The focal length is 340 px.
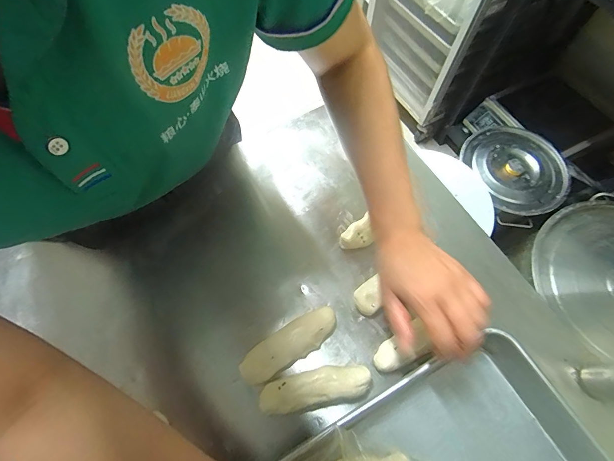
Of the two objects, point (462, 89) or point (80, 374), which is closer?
point (80, 374)

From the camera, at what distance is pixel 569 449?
0.37 metres

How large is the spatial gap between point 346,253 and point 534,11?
1.36m

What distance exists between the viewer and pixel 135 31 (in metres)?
0.17

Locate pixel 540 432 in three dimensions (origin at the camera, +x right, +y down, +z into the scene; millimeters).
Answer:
(253, 220, 387)

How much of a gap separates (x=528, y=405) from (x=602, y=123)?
133.9cm

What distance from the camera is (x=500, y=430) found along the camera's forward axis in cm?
38.9

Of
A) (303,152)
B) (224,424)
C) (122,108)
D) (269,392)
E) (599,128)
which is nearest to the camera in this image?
(122,108)

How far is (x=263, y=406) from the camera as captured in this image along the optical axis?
38.3 centimetres

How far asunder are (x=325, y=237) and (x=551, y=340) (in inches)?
11.90

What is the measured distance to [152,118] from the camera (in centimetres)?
20.6

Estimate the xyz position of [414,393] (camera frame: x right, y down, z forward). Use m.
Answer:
(0.122, 0.185, 0.396)

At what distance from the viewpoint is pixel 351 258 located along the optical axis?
464mm

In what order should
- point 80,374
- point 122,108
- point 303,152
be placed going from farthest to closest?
point 303,152 > point 80,374 > point 122,108

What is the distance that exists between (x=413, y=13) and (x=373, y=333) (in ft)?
3.87

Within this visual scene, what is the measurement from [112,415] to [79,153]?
0.21 meters

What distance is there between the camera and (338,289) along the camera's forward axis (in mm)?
446

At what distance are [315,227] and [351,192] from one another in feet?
0.26

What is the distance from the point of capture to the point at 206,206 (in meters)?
0.49

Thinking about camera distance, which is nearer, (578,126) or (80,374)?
(80,374)

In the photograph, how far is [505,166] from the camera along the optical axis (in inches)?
41.10

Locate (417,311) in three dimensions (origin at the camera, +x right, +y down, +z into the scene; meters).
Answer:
(0.100, 0.073, 0.314)

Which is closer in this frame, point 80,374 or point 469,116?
point 80,374
